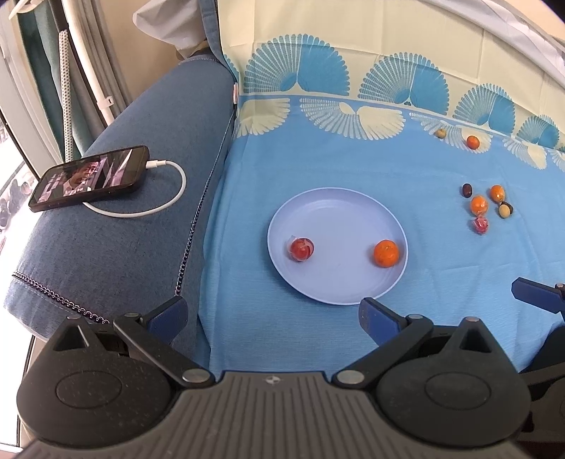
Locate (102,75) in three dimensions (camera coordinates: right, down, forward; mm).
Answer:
(-588, -545, 620)

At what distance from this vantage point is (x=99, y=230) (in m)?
0.219

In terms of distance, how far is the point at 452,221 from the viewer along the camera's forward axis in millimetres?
390

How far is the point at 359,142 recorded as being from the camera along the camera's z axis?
1.752ft

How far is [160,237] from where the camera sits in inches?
10.76

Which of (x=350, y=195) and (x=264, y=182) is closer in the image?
(x=350, y=195)

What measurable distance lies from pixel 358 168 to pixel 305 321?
31.7 centimetres

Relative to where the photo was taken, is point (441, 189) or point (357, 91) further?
point (357, 91)

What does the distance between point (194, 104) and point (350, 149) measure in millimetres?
327

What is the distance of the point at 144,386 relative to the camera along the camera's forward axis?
0.167 feet

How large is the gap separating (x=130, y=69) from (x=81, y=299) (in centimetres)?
94.0

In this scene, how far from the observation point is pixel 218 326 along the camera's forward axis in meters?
0.300

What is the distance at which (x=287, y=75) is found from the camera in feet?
1.848

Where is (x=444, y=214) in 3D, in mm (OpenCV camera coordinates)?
(306, -38, 402)

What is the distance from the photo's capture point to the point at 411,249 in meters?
0.365

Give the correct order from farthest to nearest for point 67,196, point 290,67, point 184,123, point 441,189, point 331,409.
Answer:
point 290,67
point 441,189
point 184,123
point 67,196
point 331,409

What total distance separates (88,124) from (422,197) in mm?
931

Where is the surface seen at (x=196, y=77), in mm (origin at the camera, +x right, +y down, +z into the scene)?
(-169, -336, 469)

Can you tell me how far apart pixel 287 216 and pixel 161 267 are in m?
0.202

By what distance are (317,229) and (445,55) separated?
0.617m

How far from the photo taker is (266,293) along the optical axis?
13.13 inches

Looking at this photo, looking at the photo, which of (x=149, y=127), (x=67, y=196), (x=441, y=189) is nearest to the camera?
(x=67, y=196)

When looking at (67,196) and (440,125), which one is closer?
(67,196)
